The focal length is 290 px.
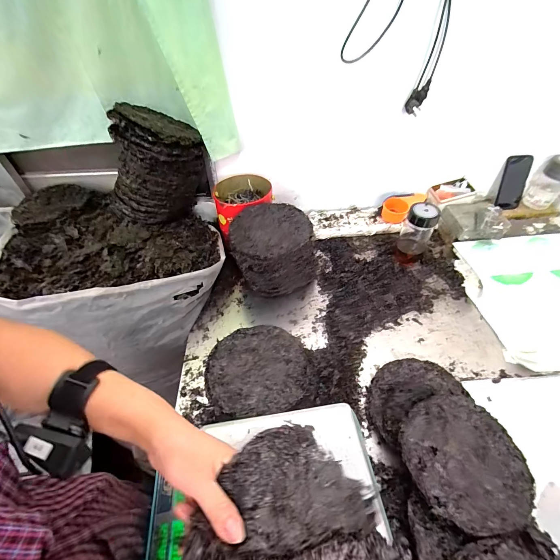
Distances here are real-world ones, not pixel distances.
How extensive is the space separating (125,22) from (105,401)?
0.650m

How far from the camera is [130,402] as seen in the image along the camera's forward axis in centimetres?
28.4

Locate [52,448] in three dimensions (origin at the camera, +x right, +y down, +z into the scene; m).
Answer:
(-0.208, 0.153, 0.267)

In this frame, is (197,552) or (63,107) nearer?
(197,552)

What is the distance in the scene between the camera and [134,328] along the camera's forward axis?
65.6cm

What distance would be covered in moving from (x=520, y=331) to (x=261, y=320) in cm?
62.9

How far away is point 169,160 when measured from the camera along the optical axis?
702mm

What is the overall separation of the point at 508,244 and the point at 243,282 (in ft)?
2.543

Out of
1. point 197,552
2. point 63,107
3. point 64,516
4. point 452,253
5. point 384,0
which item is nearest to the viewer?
point 197,552

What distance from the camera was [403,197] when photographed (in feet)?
3.138

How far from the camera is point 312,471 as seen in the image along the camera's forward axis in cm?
26.9

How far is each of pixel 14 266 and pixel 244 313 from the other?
544mm

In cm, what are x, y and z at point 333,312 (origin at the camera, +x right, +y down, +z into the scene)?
(13.9, 8.4, 76.3)

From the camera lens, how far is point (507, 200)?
1.013 metres

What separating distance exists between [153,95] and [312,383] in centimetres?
79.1

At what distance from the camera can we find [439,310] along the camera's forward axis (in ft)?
2.538

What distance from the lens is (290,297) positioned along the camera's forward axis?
0.801 meters

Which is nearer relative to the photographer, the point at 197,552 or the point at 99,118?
the point at 197,552

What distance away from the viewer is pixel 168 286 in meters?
0.678

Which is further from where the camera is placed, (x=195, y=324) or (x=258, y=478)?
(x=195, y=324)

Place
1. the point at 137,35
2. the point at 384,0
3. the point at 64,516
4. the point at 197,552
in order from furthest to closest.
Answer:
the point at 384,0 > the point at 137,35 > the point at 64,516 > the point at 197,552

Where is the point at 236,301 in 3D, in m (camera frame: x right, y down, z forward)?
(-0.119, 0.059, 0.794)

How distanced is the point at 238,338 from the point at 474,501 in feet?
1.608
